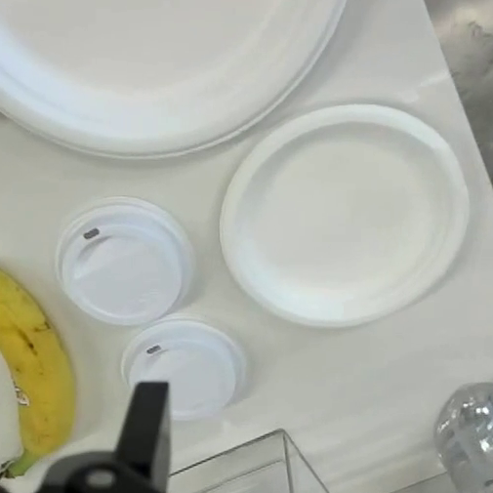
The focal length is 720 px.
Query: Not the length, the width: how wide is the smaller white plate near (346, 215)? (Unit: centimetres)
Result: 14.9cm.
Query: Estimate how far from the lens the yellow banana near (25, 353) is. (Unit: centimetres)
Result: 46.9cm.
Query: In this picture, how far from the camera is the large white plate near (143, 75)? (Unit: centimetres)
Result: 39.0cm.
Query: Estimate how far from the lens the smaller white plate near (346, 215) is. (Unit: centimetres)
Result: 44.2cm.
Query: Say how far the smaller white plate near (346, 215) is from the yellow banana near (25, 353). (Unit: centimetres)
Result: 22.4cm.
